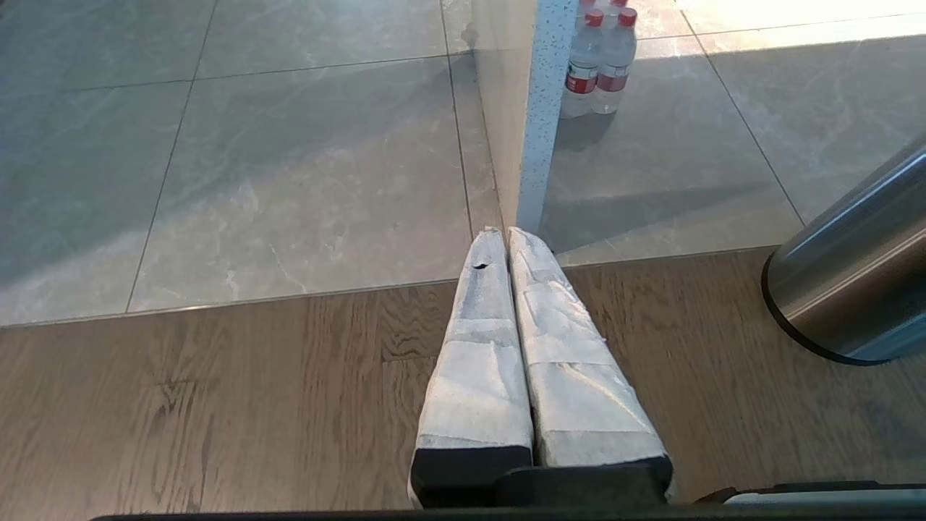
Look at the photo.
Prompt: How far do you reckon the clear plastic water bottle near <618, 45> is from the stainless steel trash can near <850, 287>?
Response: About 56.9cm

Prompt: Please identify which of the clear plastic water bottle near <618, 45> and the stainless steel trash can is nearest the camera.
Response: The stainless steel trash can

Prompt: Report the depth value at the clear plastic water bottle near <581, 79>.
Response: About 94.9cm

